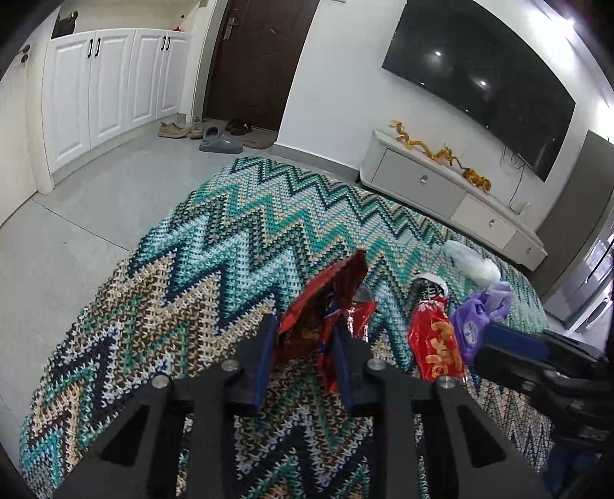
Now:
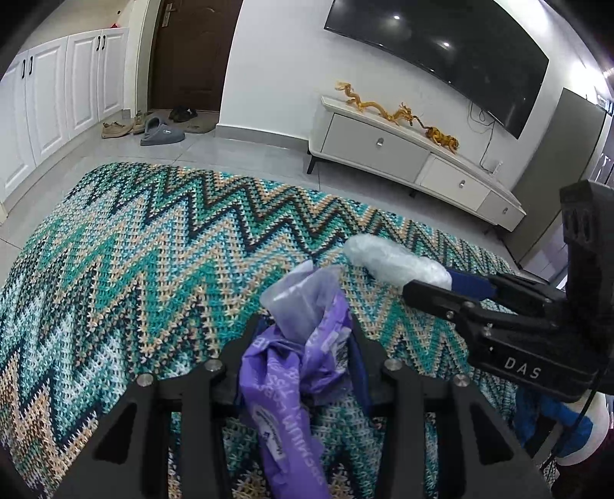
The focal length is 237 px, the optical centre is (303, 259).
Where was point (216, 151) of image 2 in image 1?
hidden
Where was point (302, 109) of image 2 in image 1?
[356, 140]
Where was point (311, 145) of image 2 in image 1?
[362, 175]
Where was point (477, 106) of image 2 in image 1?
[509, 150]
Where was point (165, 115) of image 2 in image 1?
[222, 126]
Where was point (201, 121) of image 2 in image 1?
[258, 137]
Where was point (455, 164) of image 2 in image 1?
[487, 204]
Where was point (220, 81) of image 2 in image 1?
[282, 102]
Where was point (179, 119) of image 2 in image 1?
[236, 132]
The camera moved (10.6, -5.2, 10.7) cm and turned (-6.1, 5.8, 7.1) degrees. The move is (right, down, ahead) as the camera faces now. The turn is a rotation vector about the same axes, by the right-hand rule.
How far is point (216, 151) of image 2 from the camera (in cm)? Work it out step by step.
Match in image 1: hidden, so can't triangulate
Depth ≈ 119.0 cm
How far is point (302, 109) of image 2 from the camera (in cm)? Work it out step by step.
Match in image 1: (356, 140)
Lens distortion: too large to triangulate
Depth ≈ 120.4 cm
